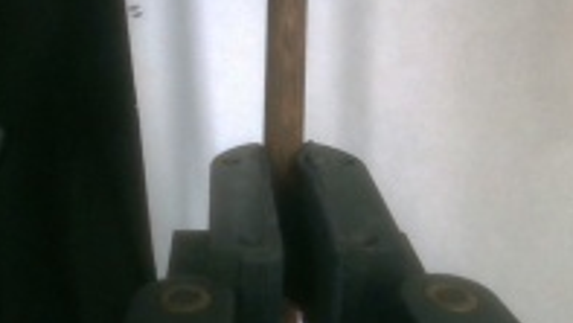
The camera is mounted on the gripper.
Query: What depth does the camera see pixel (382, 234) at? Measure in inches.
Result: 3.0
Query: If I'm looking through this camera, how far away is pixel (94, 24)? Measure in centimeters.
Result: 18.0
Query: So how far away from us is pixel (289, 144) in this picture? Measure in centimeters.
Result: 9.0
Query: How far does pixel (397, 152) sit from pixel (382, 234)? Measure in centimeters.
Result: 8.0
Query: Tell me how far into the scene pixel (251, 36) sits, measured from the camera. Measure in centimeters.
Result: 14.5
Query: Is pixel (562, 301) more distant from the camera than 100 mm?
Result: yep
